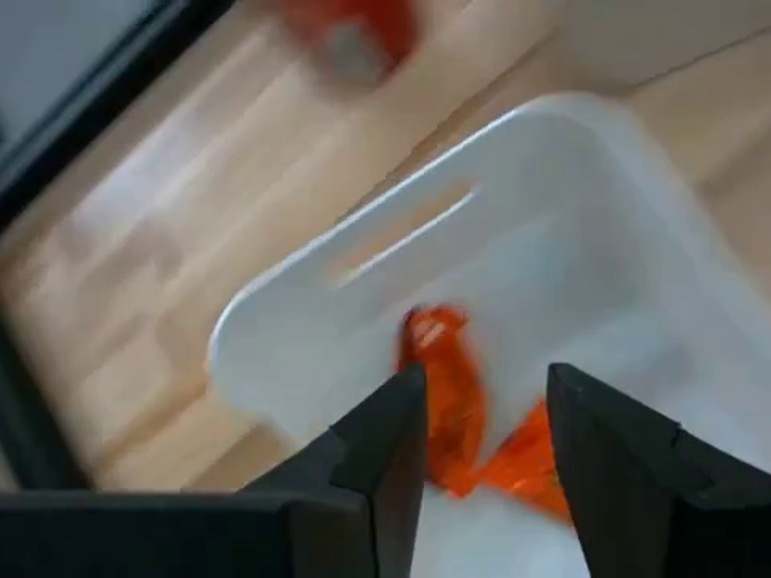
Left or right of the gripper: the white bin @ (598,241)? Right.
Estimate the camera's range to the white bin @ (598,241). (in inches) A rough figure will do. 8in.
